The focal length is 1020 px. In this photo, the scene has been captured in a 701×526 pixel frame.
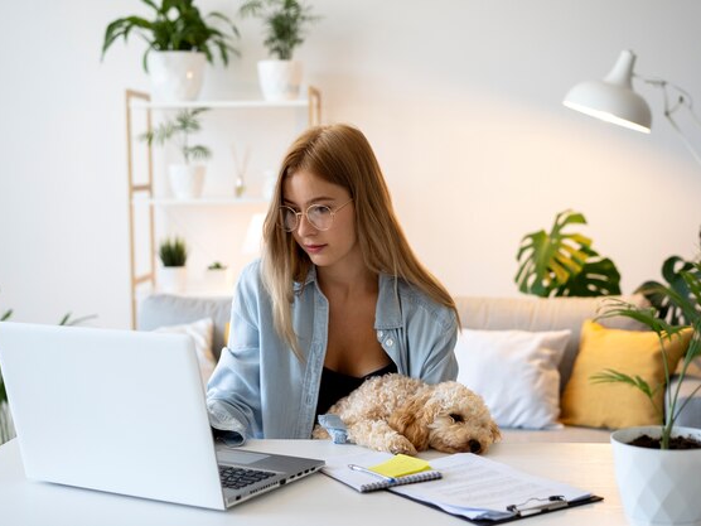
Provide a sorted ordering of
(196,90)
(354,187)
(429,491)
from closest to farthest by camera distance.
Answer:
1. (429,491)
2. (354,187)
3. (196,90)

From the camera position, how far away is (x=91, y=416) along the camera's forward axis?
155cm

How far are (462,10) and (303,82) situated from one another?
0.73m

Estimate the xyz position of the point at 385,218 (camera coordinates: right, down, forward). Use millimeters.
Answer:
(72, -91, 2109)

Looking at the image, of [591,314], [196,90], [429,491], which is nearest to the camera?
[429,491]

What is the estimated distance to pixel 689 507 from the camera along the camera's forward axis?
54.9 inches

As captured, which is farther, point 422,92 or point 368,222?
point 422,92

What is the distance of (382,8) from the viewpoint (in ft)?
14.1

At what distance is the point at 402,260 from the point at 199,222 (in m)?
2.53

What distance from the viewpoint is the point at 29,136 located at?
15.1ft

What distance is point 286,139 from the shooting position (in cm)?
443

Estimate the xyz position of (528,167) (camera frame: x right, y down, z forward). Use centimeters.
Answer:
(74, -40, 424)

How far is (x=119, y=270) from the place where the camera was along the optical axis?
461 cm

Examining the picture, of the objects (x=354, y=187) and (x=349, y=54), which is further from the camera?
(x=349, y=54)

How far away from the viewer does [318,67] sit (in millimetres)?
4361

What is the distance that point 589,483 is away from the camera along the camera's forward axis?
1.60 m

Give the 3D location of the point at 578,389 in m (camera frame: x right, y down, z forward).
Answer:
(0.76, 0.42, 3.40)

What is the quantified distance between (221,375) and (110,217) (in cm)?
268

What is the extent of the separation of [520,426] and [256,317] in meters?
1.51

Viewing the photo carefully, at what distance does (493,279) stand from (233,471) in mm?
2841

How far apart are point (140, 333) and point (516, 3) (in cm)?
313

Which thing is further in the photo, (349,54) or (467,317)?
(349,54)

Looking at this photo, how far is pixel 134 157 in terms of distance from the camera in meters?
4.54
